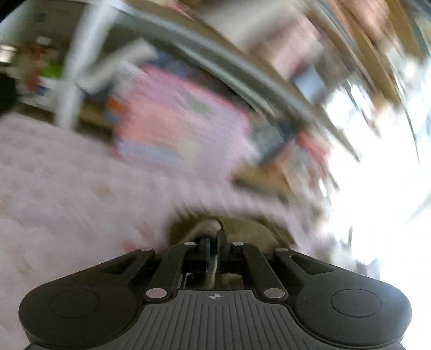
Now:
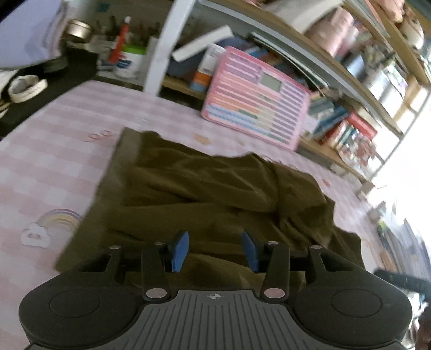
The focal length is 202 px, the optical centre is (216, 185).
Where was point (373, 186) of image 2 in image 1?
[324, 212]
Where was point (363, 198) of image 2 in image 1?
[311, 227]
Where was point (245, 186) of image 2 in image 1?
hidden
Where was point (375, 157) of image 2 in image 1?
[327, 179]
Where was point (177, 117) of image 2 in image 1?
[83, 159]
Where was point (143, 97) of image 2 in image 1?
[53, 133]
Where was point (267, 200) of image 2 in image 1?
hidden
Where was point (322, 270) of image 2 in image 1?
on the gripper
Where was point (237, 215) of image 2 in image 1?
hidden
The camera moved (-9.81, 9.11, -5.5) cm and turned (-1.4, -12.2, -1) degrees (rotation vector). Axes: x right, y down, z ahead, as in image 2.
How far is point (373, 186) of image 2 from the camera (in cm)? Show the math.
Same point in image 1: (324, 212)
Lens distortion: too large to triangulate
Depth by eye ~ 59.4 cm
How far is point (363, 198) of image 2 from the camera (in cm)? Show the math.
Same point in image 1: (311, 227)
Lens distortion: too large to triangulate
Depth by eye ~ 60.7 cm
